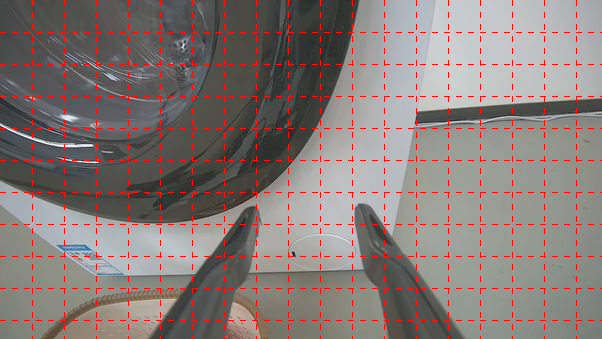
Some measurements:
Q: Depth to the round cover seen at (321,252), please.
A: 384 mm
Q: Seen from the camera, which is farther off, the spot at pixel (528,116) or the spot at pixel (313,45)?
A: the spot at pixel (528,116)
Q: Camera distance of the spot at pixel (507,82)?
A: 636 mm
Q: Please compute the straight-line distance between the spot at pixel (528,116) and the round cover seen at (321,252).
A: 786 mm
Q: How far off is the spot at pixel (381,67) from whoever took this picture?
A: 185 mm
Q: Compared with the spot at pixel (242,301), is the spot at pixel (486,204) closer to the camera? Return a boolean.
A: false
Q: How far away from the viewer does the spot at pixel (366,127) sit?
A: 222 mm
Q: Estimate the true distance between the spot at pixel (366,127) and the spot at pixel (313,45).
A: 102 mm
